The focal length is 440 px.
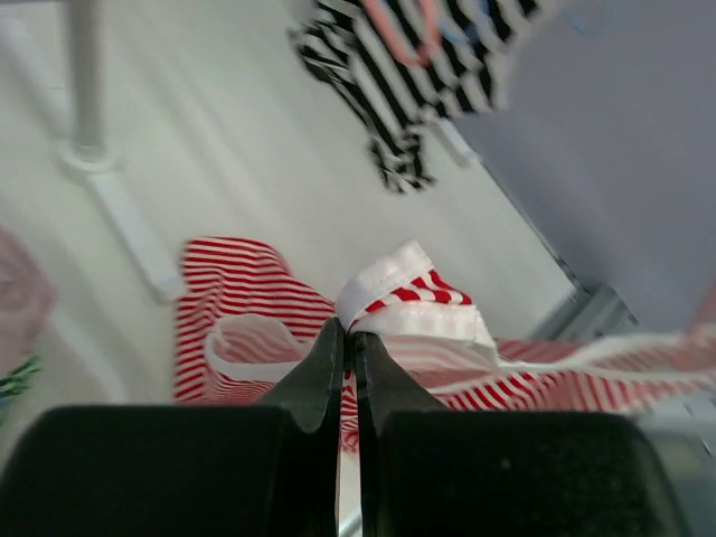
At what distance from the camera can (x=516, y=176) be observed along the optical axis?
0.817 metres

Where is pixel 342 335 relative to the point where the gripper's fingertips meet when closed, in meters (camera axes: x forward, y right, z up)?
(-0.021, -0.003, 0.001)

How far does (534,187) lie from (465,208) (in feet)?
0.610

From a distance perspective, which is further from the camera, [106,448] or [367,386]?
[367,386]

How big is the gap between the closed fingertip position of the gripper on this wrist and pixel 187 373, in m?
0.334

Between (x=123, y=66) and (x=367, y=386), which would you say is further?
(x=123, y=66)

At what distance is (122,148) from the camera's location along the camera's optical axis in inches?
19.68

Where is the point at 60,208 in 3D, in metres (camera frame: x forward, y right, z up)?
(0.445, -0.308, 0.066)

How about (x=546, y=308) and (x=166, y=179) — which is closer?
(x=166, y=179)

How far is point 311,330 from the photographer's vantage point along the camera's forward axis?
1.584ft

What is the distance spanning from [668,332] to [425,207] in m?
0.489

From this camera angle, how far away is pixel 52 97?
0.472 meters

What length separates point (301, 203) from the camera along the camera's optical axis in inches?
22.61

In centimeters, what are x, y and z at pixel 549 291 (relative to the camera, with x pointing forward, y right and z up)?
(71.4, 31.2, -3.1)

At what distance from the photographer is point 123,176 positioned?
0.487 meters

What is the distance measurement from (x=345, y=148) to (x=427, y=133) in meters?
0.177

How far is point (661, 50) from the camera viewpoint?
58.8cm

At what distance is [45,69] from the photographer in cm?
48.0

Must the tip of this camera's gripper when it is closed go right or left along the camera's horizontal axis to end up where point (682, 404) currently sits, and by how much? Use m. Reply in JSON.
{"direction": "right", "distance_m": 0.337}

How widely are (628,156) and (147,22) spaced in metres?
0.730

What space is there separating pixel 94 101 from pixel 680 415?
25.98 inches

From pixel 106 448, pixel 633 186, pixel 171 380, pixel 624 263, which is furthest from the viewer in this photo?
pixel 624 263

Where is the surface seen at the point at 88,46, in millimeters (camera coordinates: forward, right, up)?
(346, -217, 181)

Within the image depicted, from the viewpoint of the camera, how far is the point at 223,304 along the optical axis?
0.466 metres

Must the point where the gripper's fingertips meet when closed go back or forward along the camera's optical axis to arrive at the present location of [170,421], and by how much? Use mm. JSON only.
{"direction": "back", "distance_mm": 116}

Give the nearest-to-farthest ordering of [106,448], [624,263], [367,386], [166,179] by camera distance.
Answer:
[106,448]
[367,386]
[166,179]
[624,263]

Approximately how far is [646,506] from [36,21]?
2.336ft
